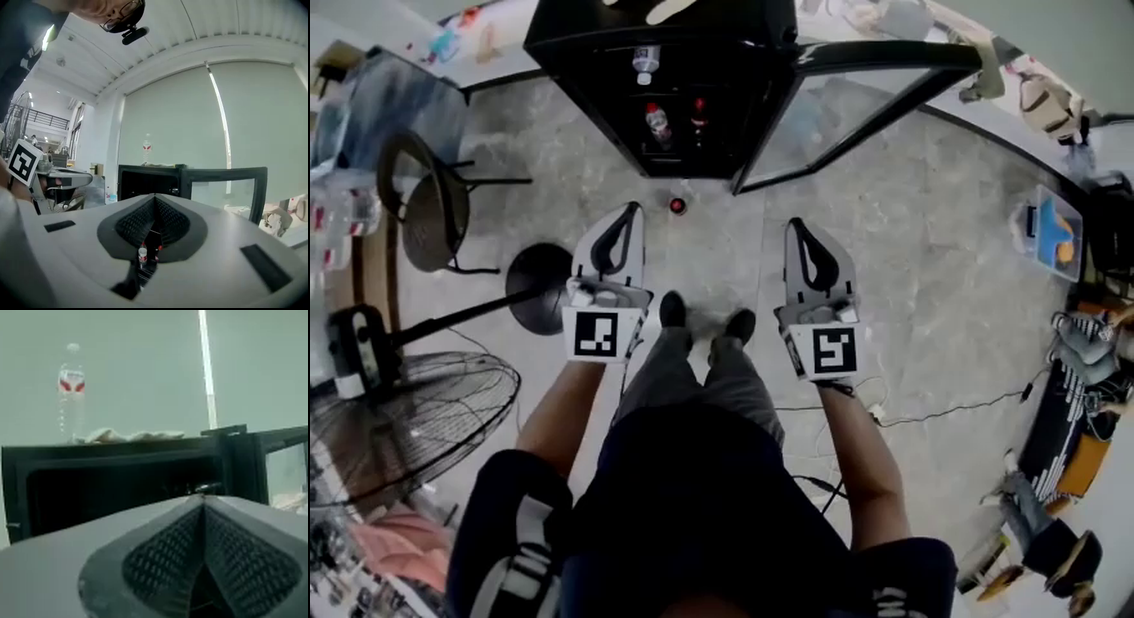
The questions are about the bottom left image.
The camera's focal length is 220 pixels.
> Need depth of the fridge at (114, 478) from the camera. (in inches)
15.4 in.
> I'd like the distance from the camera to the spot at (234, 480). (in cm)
39.9 cm.
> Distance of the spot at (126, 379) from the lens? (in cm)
106.7 cm.
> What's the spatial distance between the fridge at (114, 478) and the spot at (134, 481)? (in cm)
3.8 cm.
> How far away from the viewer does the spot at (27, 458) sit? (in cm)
32.1 cm.
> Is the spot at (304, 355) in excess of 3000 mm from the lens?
No.
